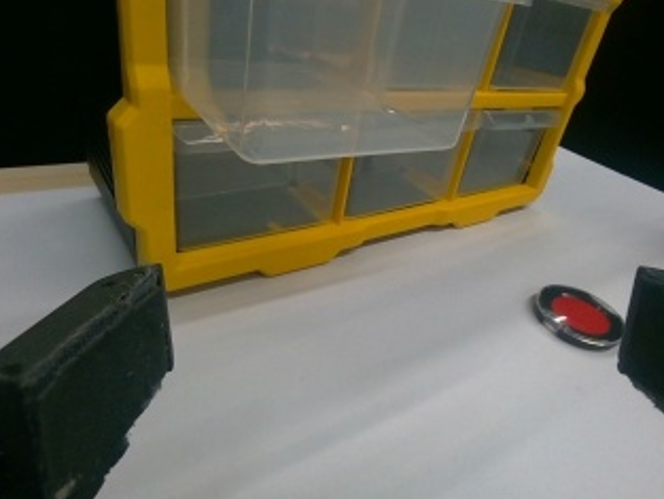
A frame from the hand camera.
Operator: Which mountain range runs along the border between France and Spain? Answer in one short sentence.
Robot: The Pyrenees run along the border between France and Spain.
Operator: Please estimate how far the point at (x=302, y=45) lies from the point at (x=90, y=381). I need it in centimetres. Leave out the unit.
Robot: 13.1
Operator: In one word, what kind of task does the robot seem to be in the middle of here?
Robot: Storing
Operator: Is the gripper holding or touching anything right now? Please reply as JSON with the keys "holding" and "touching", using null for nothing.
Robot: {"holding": null, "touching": null}
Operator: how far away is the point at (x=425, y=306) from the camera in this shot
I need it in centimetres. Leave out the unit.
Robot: 31.4
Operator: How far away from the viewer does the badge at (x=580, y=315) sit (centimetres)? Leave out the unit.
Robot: 31.6
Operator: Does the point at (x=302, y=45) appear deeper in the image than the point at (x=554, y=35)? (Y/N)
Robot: N
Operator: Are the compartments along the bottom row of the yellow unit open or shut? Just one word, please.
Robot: Shut
